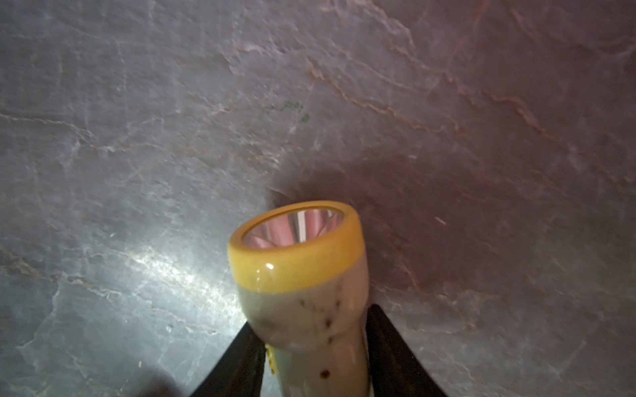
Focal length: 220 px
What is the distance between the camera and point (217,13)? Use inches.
Roughly 3.5 inches from the viewpoint.
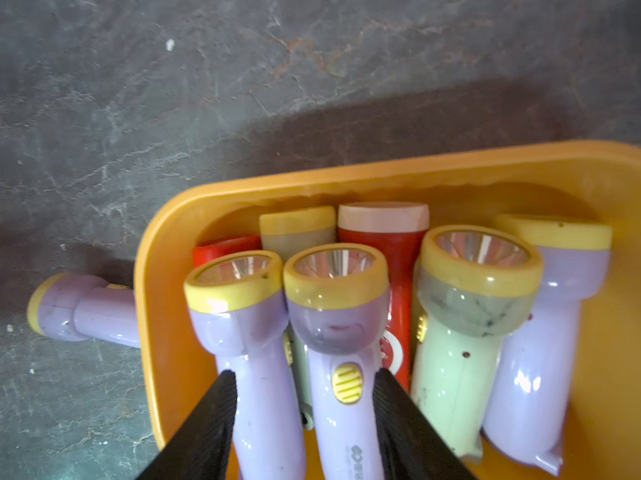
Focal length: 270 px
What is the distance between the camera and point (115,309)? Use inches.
Roughly 6.9 inches from the viewpoint.
